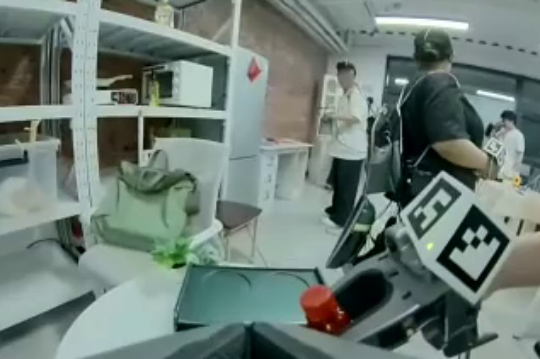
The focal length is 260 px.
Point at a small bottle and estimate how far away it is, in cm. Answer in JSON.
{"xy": [324, 315], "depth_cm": 21.0}
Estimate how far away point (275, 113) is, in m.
3.371
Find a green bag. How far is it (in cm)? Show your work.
Pixel: (154, 198)
Edges: (127, 246), (168, 169)
Size in pixels = √((168 - 127)² + (246 - 169)²) = 87 px
Physical size ≈ 38.6 cm
Depth = focal length × physical size / size in pixels = 260 × 38.6 / 87 = 115.4 cm
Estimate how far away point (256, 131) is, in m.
2.107
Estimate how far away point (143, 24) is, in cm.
105.6
